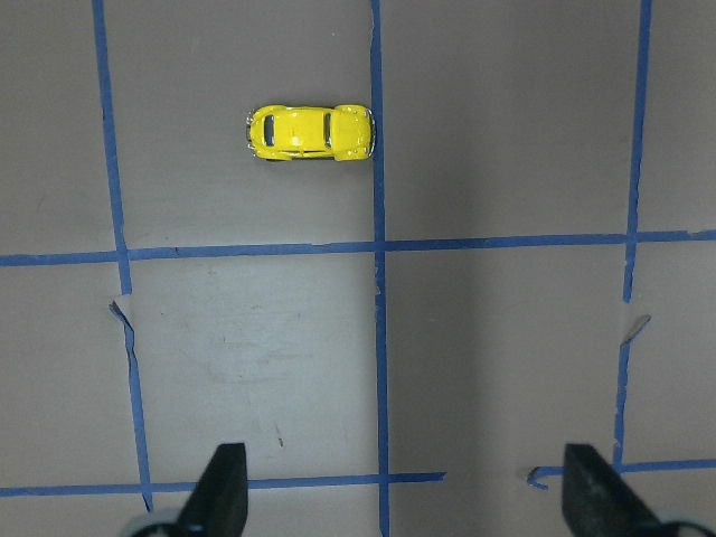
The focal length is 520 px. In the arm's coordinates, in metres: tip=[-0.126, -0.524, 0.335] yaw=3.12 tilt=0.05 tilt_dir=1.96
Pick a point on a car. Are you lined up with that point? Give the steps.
Car: at (282, 133)
Where the gripper would land: (366, 275)
Error right in the image ≈ -0.073 m
Error up in the image ≈ 0.130 m
Image right, in the arm's axes = (cos(yaw), sin(yaw)) = (cos(3.12), sin(3.12)) = (-1.000, 0.022)
Image up, in the arm's axes = (-sin(yaw), cos(yaw)) = (-0.022, -1.000)
Move = error right × image right + error up × image up = -0.073 × (-1.000, 0.022) + 0.130 × (-0.022, -1.000) = (0.070, -0.132) m
Target = tip + move = (-0.126, -0.524) + (0.070, -0.132) = (-0.056, -0.656) m
Distance to move = √(0.070² + (-0.132)²) = 0.149 m
Lined up (within 0.02 m)? 0.149 ≥ 0.02, so no
